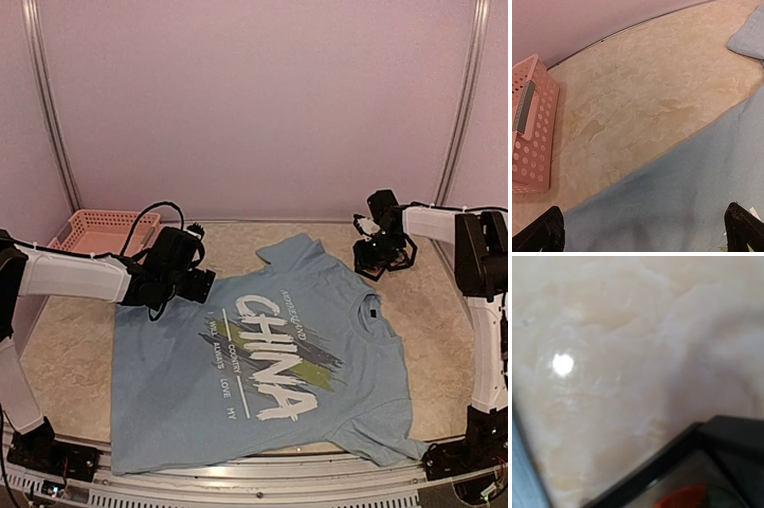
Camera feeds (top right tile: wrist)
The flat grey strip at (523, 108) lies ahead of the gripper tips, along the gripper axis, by 0.133 m.
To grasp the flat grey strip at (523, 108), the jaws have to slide left.
